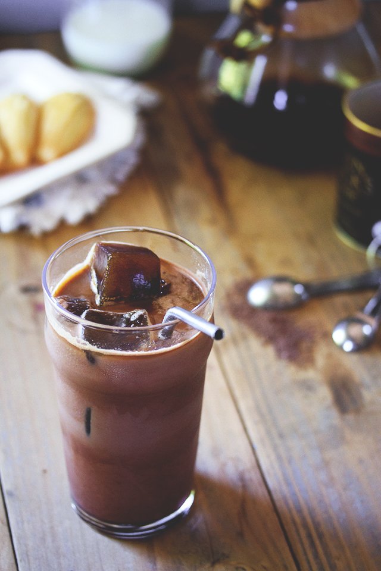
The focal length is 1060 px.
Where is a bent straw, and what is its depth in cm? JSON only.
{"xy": [190, 322], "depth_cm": 50.4}
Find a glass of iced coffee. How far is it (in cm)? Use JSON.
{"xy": [128, 372], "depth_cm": 51.6}
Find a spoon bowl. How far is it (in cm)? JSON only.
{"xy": [355, 332], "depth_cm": 71.9}
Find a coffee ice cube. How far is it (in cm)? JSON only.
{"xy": [124, 272], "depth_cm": 53.4}
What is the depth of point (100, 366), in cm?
51.6
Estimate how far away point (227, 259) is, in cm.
79.6
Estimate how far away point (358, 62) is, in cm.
87.4
